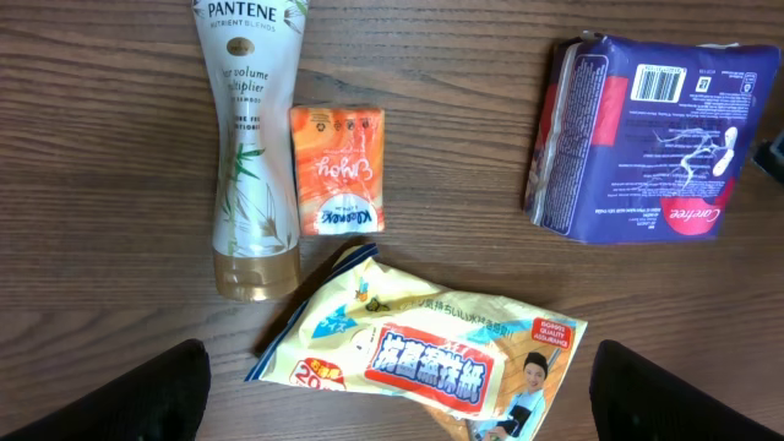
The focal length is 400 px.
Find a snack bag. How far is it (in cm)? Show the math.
Position in the image: (390, 336)
Edges: (299, 308), (551, 401)
Apparent size = √((551 - 299)² + (401 - 308)²) = 269 px
Actual size ≈ 19.0 cm
Depth = focal length · actual size / apparent size = 400 · 19.0 / 269 = 28.3 cm
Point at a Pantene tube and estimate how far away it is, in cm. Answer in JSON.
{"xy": [249, 30], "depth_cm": 17.6}
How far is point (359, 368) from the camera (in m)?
0.26
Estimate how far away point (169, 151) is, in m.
0.23
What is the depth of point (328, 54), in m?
0.23
